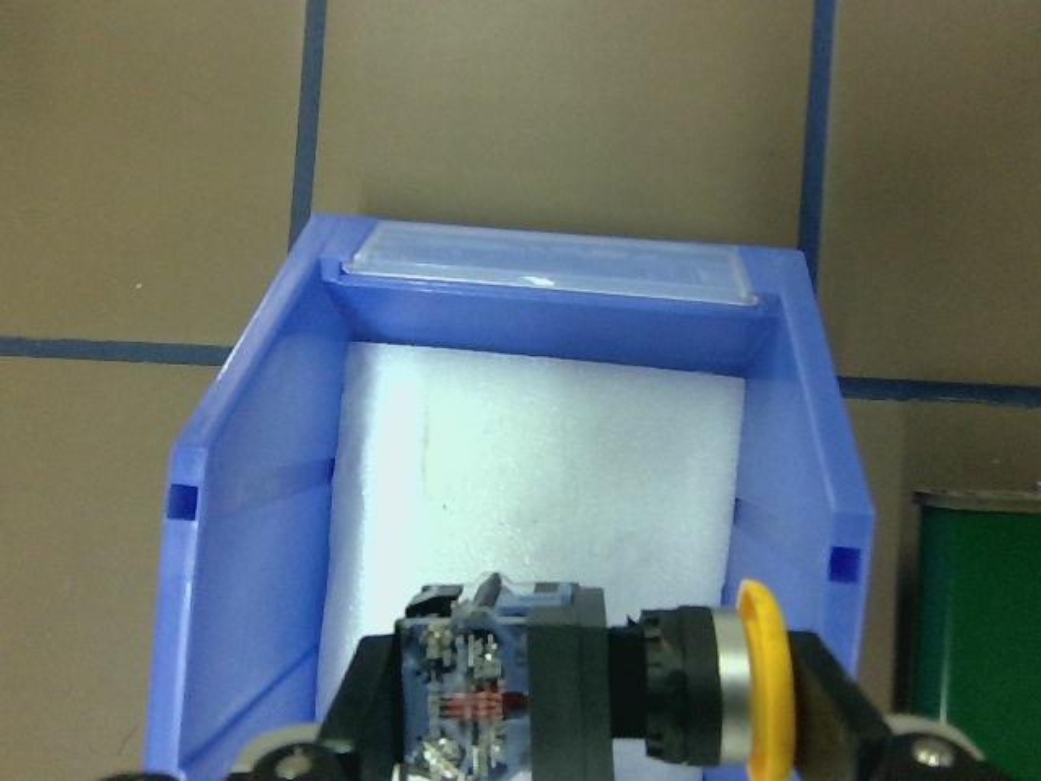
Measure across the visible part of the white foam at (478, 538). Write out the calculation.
Physical size: about 16.8 cm
Edges: (331, 526), (725, 559)
Size in the image = sqrt((725 - 331)^2 + (559 - 526)^2) = 395 px
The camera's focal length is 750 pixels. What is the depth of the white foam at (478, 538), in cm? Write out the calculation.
Distance from the camera = focal length * physical size / size in the image = 750 * 16.8 / 395 = 31.9 cm
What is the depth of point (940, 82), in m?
0.345
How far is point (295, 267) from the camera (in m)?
0.288
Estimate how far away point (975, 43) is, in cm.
34.5
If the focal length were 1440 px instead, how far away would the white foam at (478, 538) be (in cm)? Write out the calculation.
Distance from the camera = focal length * physical size / size in the image = 1440 * 16.8 / 395 = 61.2 cm
